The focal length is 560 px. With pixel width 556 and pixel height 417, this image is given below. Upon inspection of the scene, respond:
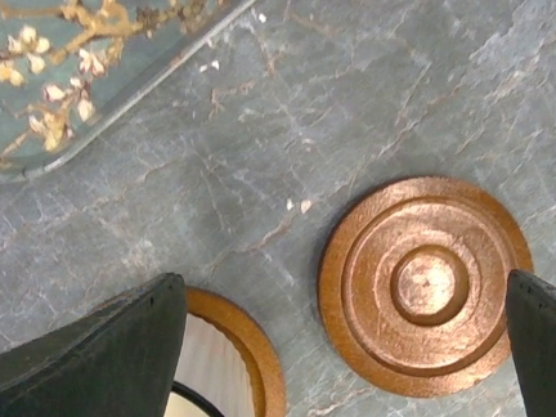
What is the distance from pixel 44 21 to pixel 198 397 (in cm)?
18.3

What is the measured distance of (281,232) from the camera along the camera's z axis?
0.271m

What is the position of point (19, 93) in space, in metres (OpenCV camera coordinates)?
(-0.112, -0.051, 0.261)

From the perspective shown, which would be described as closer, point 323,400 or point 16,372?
point 16,372

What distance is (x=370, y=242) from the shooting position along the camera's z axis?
0.867 ft

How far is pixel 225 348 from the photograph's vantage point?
242 millimetres

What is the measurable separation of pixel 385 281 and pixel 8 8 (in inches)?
8.22

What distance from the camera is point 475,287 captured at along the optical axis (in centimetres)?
26.9

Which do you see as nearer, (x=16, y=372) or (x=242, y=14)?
(x=16, y=372)

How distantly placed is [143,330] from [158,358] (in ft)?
0.042

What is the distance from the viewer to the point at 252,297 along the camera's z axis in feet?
0.891

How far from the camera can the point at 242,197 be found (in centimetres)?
27.0

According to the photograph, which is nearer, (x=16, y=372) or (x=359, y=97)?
(x=16, y=372)

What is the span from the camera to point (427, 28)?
0.889 feet

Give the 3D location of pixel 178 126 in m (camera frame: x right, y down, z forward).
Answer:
(-0.045, -0.038, 0.268)

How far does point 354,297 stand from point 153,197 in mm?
106

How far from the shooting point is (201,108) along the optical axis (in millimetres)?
268

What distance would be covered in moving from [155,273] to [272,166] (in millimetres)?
74

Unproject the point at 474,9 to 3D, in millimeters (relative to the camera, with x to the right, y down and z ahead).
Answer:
(99, -101, 271)

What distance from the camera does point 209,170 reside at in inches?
10.58

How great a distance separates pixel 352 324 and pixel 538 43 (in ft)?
0.568
